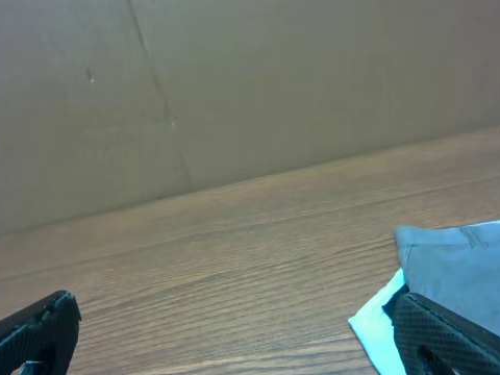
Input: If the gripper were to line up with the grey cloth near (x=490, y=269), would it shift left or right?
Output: right
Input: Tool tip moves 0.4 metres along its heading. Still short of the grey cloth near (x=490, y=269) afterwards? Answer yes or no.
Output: no
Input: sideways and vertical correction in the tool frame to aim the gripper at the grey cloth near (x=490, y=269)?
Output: right 0.236 metres, down 0.129 metres
